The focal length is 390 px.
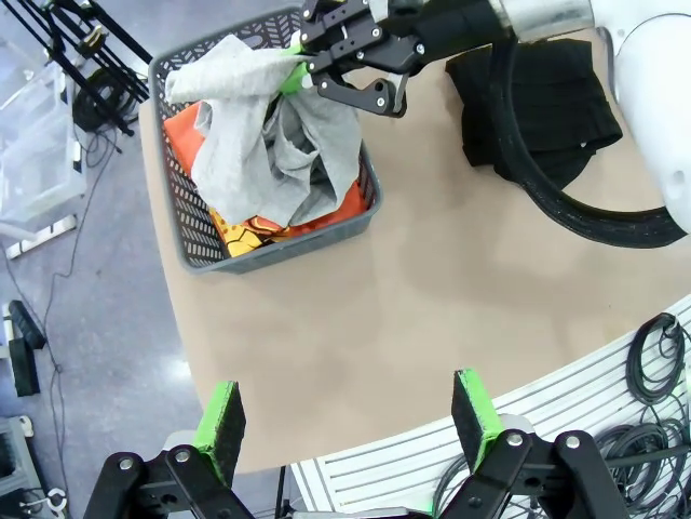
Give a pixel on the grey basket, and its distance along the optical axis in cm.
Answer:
(274, 249), 40.0 cm

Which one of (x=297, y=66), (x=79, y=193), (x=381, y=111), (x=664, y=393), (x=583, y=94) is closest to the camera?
(x=381, y=111)

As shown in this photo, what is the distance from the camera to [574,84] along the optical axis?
440 mm

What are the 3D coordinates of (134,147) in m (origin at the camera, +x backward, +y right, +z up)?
(-1.521, -0.935, 0.510)

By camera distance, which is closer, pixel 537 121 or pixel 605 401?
pixel 537 121

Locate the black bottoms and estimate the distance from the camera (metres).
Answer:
(540,102), 0.447 metres

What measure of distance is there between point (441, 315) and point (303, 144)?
0.961 feet

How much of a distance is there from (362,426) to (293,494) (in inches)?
42.81

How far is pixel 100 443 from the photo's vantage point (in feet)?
4.488

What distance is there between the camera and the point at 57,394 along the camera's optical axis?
1407 mm

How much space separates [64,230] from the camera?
4.828ft

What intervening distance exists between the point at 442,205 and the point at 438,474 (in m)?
0.456

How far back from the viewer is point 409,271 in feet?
1.655

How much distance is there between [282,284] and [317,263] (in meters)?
0.055

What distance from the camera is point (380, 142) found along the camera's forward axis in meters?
0.527

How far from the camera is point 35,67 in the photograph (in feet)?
5.240

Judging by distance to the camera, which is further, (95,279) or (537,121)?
(95,279)

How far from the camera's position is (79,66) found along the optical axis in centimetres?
160.2

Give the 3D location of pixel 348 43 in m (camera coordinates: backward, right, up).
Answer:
(-0.227, 0.003, 0.142)
